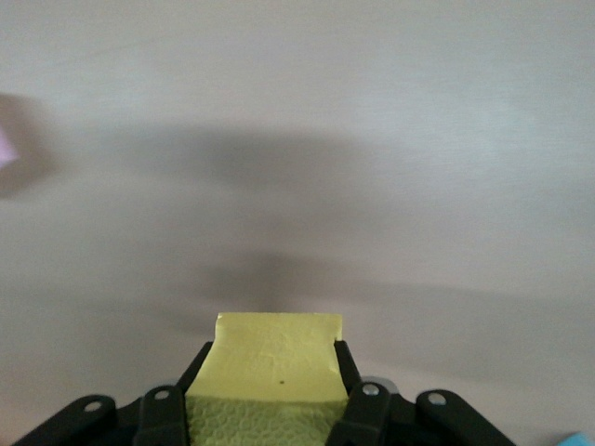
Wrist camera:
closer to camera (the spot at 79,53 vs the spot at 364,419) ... the spot at 364,419
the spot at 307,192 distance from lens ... 25.0 centimetres
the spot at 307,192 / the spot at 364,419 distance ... 17.3 centimetres
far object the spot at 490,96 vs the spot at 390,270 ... the spot at 390,270
